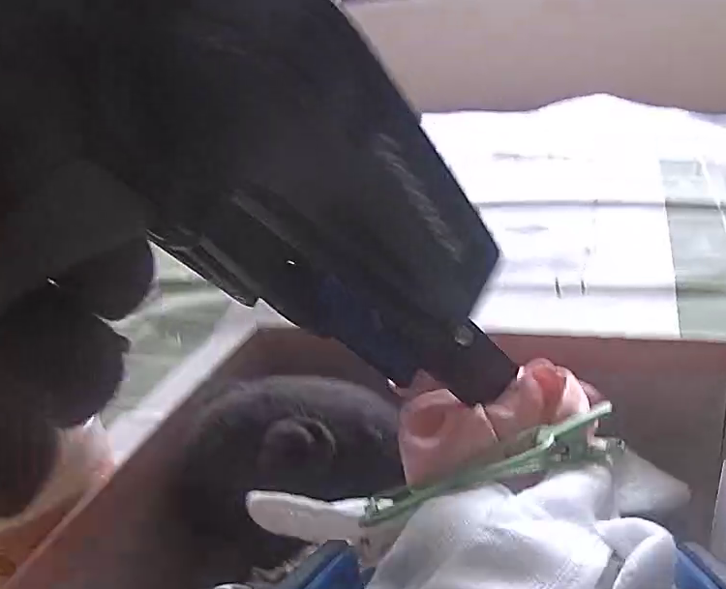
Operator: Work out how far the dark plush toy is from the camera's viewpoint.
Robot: 21.3 centimetres.
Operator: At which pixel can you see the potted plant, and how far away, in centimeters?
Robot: No potted plant in view.
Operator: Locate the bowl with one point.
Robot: Not found.
